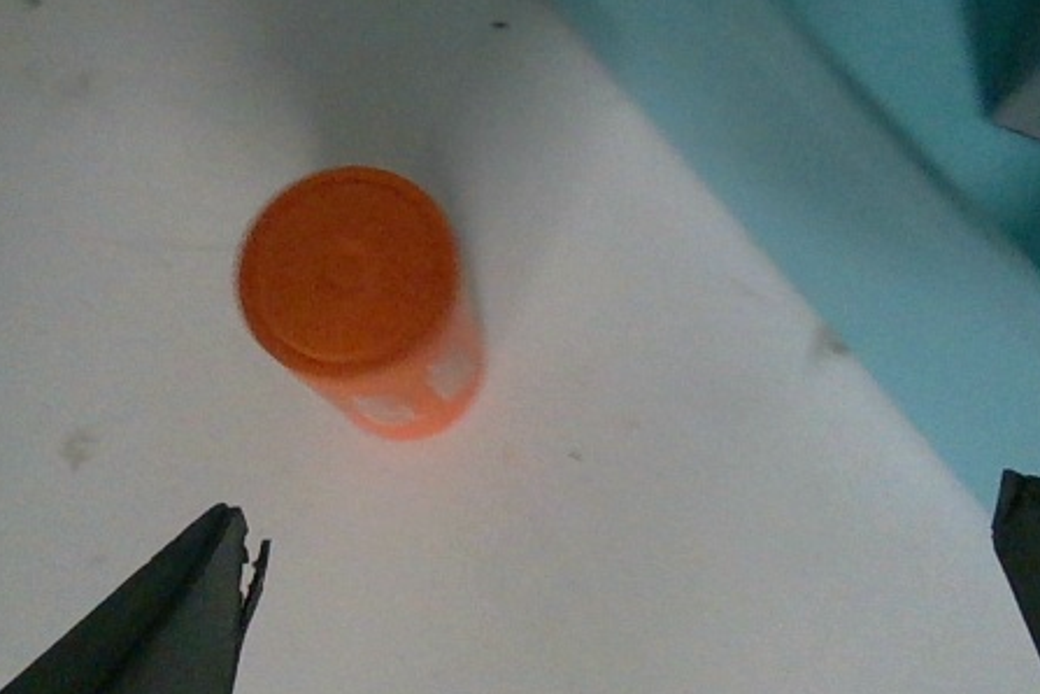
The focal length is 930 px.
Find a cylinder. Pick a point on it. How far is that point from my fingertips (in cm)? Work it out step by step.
Where the fingertips would meet: at (580, 513), depth ≈ 10.0 cm
Cylinder: at (357, 296), depth ≈ 18.4 cm
Ahead = object depth − fingertip depth = 18.4 − 10.0 = 8.4 cm
Right of the fingertips ≈ -3.8 cm
Down from the fingertips ≈ -2.4 cm
Straight-line distance = √(ahead² + right² + down²) = √(8.4² + (-3.8)² + (-2.4)²) = 9.5 cm
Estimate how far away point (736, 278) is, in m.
0.271
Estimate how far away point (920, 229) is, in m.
0.177
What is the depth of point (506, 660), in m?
0.244
